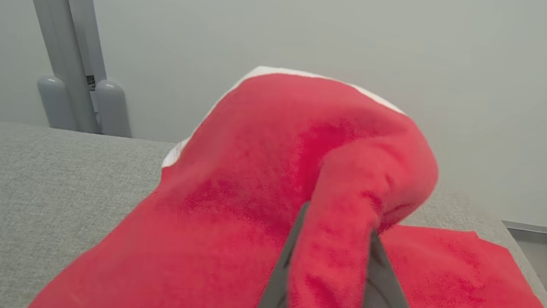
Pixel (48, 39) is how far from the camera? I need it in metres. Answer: 0.548 m
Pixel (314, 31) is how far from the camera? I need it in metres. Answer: 0.495 m
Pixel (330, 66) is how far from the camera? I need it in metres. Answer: 0.520 m
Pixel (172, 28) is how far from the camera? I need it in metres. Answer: 0.522 m
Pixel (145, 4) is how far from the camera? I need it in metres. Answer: 0.508 m
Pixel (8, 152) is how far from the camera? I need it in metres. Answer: 0.311 m
